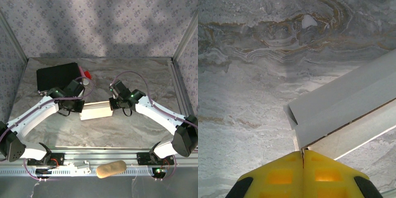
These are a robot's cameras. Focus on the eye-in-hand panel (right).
Tell me how far into the scene the point at (329, 146) sits, measured from the camera. (in cm) Answer: roughly 10.1 cm
In this picture, how far from the camera is the point at (344, 172)? (in cm) Answer: roughly 6.6 cm
If I'm looking through this camera, how far away is the point at (225, 111)? (in cm) Answer: roughly 23.4 cm
Which one is deeper in the image, the point at (262, 26) or the point at (296, 180)? Answer: the point at (262, 26)
dist the point at (206, 9) to the point at (296, 180)? (in cm) Answer: roughly 24.7 cm
What's the camera depth reading for the point at (206, 9)? (in cm) Answer: roughly 21.6 cm
Say the depth of the point at (250, 26). (in cm) Answer: roughly 22.2 cm
